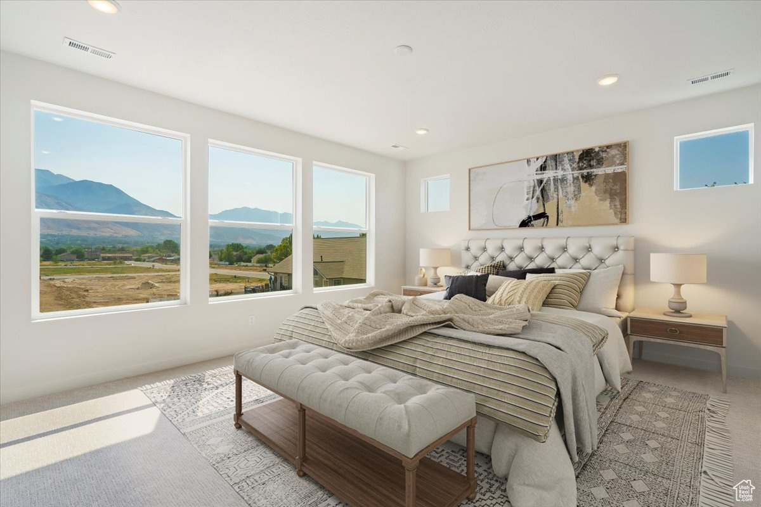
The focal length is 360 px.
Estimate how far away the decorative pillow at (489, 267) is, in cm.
439.1
